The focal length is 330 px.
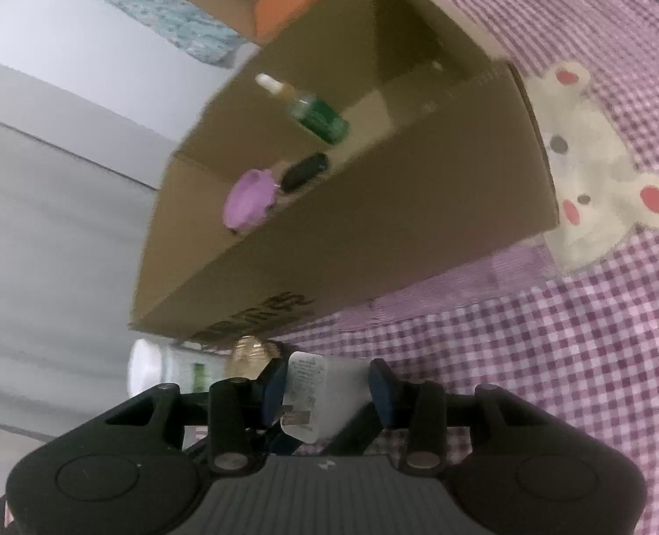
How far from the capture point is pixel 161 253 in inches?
11.26

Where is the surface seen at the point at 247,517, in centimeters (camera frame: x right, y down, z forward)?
(-1.3, 3.9, 4.0)

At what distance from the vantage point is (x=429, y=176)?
0.357 feet

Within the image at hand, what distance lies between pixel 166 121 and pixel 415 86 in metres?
0.934

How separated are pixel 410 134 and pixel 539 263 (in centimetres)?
10.6

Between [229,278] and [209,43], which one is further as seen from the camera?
[209,43]

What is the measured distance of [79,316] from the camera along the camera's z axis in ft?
2.660

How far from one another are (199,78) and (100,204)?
604 mm

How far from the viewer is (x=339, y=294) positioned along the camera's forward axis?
7.83 inches

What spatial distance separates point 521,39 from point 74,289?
1.185 metres

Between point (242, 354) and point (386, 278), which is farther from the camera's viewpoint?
point (242, 354)

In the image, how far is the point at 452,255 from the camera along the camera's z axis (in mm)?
163

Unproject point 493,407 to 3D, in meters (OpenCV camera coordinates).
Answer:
(0.043, 0.036, 0.072)

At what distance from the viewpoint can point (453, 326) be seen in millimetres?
169

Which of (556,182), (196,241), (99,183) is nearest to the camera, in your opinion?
(556,182)

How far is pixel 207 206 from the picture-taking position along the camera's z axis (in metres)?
0.348

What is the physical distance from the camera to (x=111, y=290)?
927 mm

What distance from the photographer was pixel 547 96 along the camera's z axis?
16.2cm

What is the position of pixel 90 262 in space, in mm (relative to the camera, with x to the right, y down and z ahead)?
(-795, -29, 885)

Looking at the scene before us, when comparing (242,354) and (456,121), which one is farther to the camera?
(242,354)

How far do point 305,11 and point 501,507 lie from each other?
30.8cm

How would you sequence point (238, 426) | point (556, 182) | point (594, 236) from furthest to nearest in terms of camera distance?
point (556, 182) > point (594, 236) > point (238, 426)

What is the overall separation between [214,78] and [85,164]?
1.976 ft
